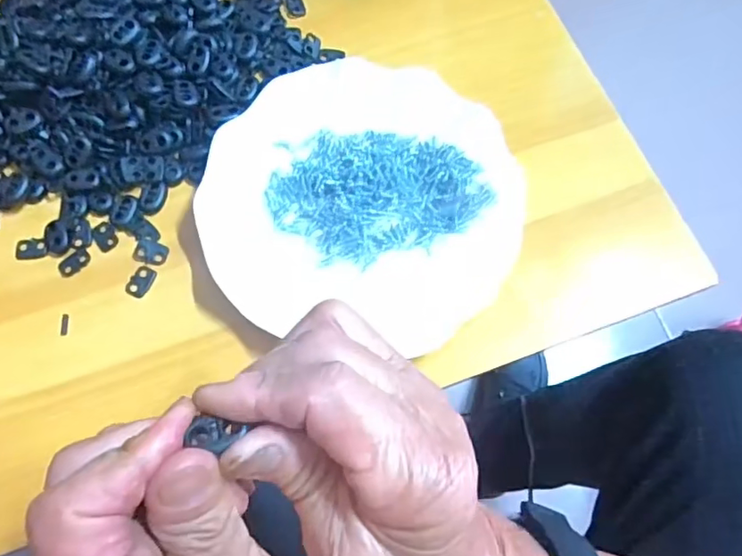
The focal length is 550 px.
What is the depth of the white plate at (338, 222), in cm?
33.3
